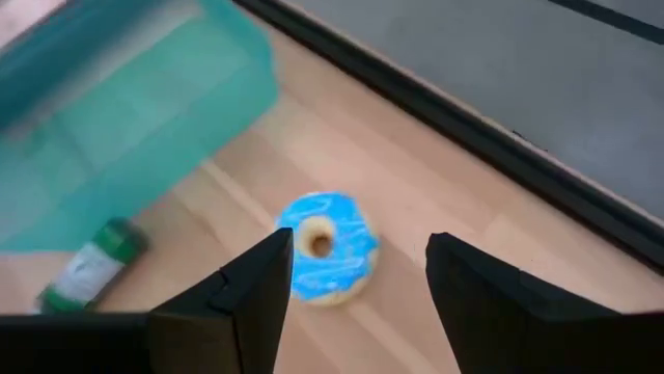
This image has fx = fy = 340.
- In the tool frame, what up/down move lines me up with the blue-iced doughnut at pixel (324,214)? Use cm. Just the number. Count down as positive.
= 5.1
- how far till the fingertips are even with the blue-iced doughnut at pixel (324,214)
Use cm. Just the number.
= 12.7
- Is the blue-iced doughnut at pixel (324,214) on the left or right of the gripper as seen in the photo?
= left
